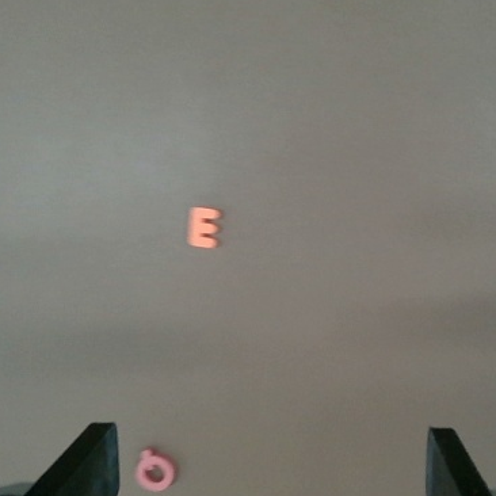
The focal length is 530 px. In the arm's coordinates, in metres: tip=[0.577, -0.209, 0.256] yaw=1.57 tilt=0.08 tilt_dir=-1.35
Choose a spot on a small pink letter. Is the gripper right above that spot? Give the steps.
Small pink letter: at (155, 472)
Where the gripper would land: (319, 295)
Error right in the picture ~ -0.148 m
Error up in the picture ~ -0.157 m
Picture right, in the arm's axes = (cos(yaw), sin(yaw)) = (cos(1.57), sin(1.57)) = (0.001, 1.000)
Picture up, in the arm's axes = (-sin(yaw), cos(yaw)) = (-1.000, 0.001)
Move = error right * picture right + error up * picture up = -0.148 * (0.001, 1.000) + (-0.157) * (-1.000, 0.001) = (0.157, -0.148) m
Goal = tip + move = (0.577, -0.209) + (0.157, -0.148) = (0.734, -0.357) m
Distance to move = sqrt(0.157**2 + (-0.148)**2) = 0.216 m
Lined up (within 0.02 m)? 0.216 >= 0.02, so no
